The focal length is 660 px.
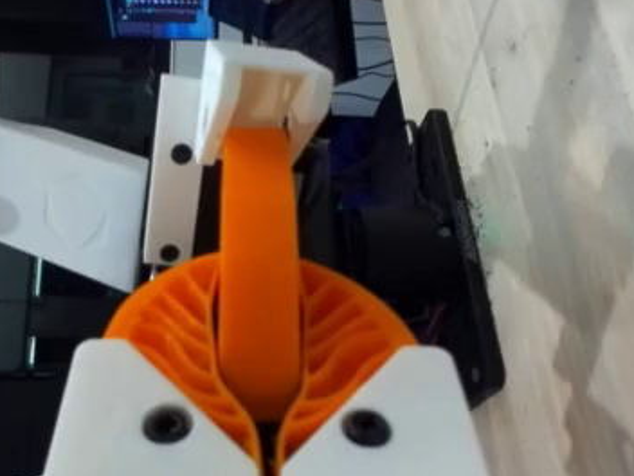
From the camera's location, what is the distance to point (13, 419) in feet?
5.610

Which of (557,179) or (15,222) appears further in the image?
(557,179)

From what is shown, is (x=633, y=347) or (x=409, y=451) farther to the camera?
(x=633, y=347)

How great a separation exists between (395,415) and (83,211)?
0.198 meters

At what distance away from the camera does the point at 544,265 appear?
34.9 centimetres

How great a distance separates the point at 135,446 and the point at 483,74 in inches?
14.11

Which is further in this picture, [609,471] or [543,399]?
[543,399]

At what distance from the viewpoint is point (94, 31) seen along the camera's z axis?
8.751ft

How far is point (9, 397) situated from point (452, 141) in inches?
65.30

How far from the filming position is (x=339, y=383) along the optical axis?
146 millimetres

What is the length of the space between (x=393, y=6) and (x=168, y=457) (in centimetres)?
54.1

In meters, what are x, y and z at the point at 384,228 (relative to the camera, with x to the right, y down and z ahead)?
(0.041, -0.006, 0.414)

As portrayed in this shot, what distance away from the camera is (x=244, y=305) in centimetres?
14.8

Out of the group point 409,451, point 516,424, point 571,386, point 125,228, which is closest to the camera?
point 409,451

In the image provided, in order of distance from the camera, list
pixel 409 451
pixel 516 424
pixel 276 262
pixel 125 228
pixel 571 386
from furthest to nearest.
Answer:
pixel 516 424, pixel 571 386, pixel 125 228, pixel 276 262, pixel 409 451

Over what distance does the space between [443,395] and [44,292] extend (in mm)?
3709

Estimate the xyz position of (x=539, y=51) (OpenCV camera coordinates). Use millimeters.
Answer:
(114, -97, 357)

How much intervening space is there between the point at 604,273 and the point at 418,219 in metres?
0.143

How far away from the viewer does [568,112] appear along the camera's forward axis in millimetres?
332

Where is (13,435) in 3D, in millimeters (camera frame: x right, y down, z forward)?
(-818, 533, 1693)

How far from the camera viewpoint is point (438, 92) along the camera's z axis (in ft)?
1.608

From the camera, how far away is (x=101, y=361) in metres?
0.133

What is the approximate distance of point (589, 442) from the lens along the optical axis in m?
0.309
